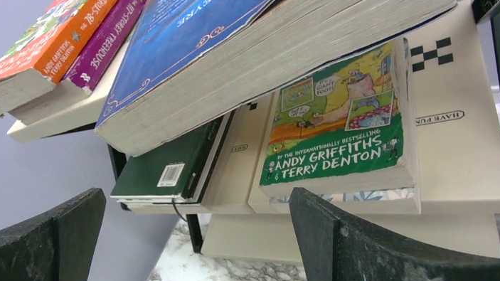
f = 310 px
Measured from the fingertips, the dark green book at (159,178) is 25 centimeters away.
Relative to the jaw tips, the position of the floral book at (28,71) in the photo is higher.
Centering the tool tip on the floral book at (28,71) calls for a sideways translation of 14 centimeters left.
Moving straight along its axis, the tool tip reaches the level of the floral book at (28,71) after 13 centimeters.
